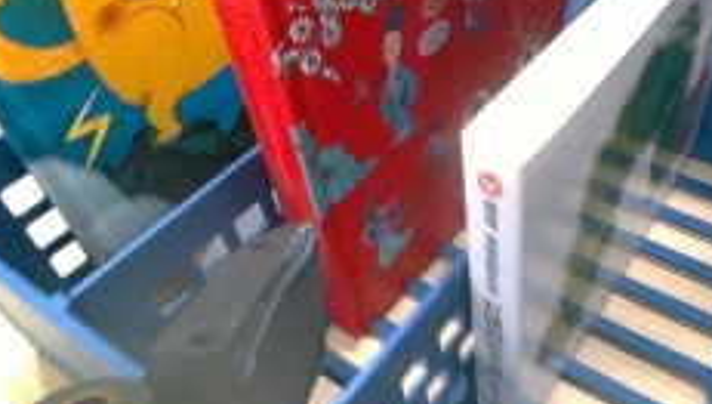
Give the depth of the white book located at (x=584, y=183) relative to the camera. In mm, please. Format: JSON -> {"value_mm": 176}
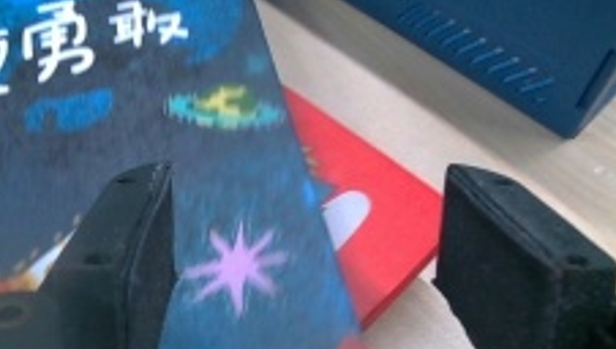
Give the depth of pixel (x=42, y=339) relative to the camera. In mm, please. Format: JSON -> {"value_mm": 58}
